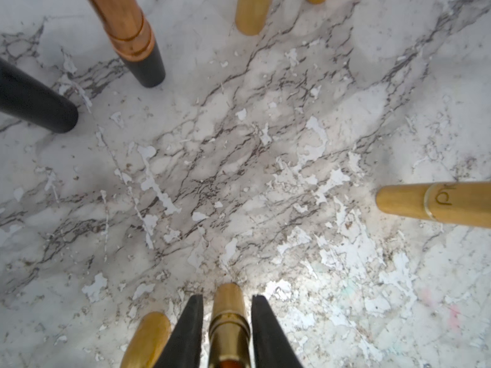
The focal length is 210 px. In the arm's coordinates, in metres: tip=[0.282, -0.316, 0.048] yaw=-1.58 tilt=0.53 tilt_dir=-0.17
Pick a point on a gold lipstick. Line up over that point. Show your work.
Gold lipstick: pixel (229, 320)
Going straight down, the gripper lands at: (225, 303)
Error right in the picture: about 0.001 m
Error up in the picture: about -0.003 m
Picture right, in the arm's axes = (cos(yaw), sin(yaw)) = (cos(-1.58), sin(-1.58)) = (-0.009, -1.000)
Picture up, in the arm's axes = (-sin(yaw), cos(yaw)) = (1.000, -0.009)
Move = error right * picture right + error up * picture up = 0.001 * (-0.009, -1.000) + (-0.003) * (1.000, -0.009) = (-0.003, -0.001) m
New position = tip + move = (0.282, -0.316) + (-0.003, -0.001) = (0.279, -0.317) m
Length of the move = sqrt((-0.003)^2 + (-0.001)^2) = 0.003 m
Lined up to begin with (within 0.02 m)? 0.003 < 0.02, so yes
